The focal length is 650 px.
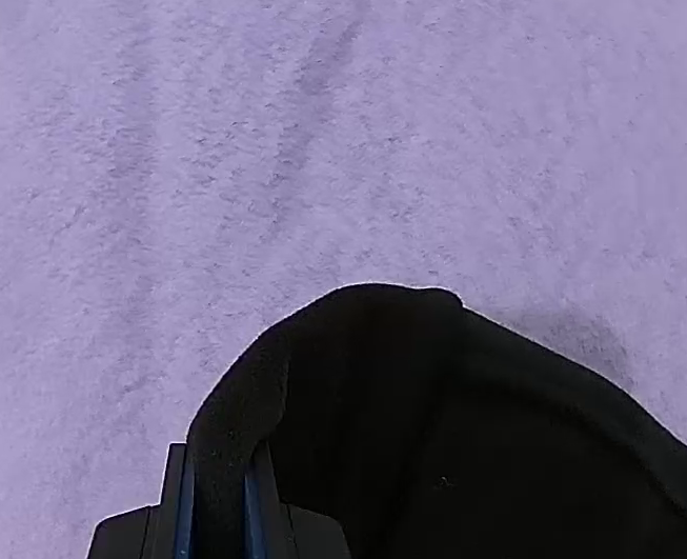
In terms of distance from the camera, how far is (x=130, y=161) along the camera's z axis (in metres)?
0.283

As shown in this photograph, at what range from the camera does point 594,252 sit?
237 millimetres

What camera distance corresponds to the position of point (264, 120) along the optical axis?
0.280m

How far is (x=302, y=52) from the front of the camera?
0.292m

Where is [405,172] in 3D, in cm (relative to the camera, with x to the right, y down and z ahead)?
(2.6, -4.3, 26.1)

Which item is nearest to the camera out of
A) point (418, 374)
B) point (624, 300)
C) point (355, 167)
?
point (418, 374)

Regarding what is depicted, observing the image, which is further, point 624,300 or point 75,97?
point 75,97

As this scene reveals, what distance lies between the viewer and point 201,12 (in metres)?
0.312

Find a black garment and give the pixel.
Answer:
[594,447]

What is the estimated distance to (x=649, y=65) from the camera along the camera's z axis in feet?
0.857

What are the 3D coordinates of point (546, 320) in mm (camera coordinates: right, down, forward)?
(75, 14, 230)

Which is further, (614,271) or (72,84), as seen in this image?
(72,84)

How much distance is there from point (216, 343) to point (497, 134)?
0.469ft

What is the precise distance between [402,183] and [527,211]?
0.052m

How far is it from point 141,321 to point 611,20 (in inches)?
10.05

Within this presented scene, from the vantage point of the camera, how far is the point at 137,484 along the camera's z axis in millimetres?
224

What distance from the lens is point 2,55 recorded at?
0.330 metres

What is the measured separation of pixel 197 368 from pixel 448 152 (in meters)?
0.133

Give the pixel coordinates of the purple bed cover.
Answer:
(226, 79)
